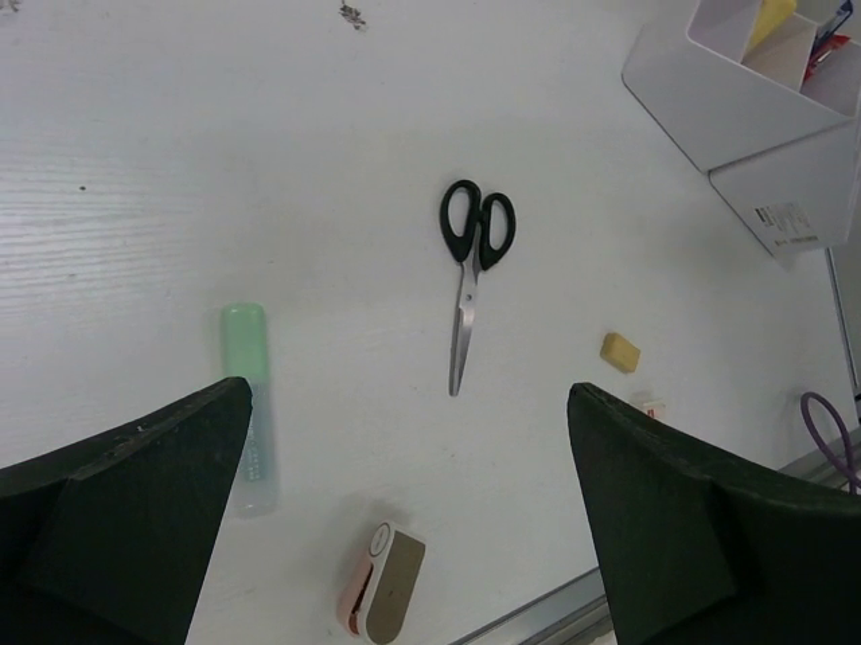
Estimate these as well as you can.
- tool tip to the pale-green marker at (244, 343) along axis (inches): 4
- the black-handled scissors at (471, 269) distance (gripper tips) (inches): 10
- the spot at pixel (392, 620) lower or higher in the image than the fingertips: lower
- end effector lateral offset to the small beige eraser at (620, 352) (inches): right by 7
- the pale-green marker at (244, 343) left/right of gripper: left
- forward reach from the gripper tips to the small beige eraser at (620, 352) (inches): 7
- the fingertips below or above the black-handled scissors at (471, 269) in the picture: below
